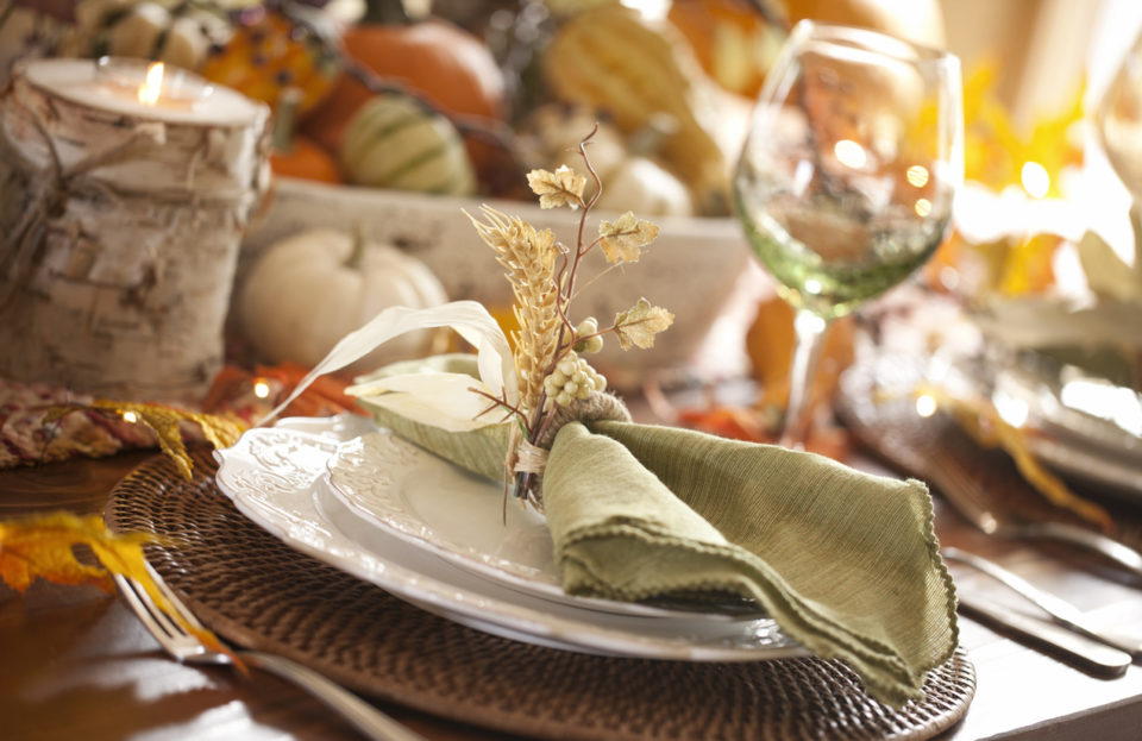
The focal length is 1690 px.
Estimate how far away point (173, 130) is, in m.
0.68
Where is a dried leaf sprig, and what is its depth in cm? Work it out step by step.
Location: (556, 295)
Opposite edges: (538, 502), (588, 134)
Size in pixels = sqrt((588 - 538)^2 + (502 - 134)^2) = 371 px
Actual size ≈ 12.9 cm
Depth = focal length * actual size / size in pixels = 1690 * 12.9 / 371 = 58.8 cm
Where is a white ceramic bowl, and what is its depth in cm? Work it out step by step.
Location: (475, 271)
Opposite edges: (271, 207), (728, 300)
Size in pixels = sqrt((728 - 271)^2 + (300 - 207)^2) = 466 px
Actual size ≈ 25.3 cm
Depth = focal length * actual size / size in pixels = 1690 * 25.3 / 466 = 91.8 cm
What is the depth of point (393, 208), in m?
0.88
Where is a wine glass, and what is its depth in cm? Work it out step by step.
Location: (847, 175)
Opposite edges: (786, 443), (879, 36)
Size in pixels = sqrt((879 - 786)^2 + (443 - 36)^2) = 417 px
Actual size ≈ 19.3 cm
Depth = focal length * actual size / size in pixels = 1690 * 19.3 / 417 = 78.2 cm
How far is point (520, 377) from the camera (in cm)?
60.5
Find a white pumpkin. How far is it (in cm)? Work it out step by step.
Location: (333, 297)
Opposite edges: (240, 302), (443, 290)
Size in pixels = sqrt((443 - 240)^2 + (302 - 290)^2) = 203 px
Actual size ≈ 10.0 cm
Depth = focal length * actual size / size in pixels = 1690 * 10.0 / 203 = 83.3 cm
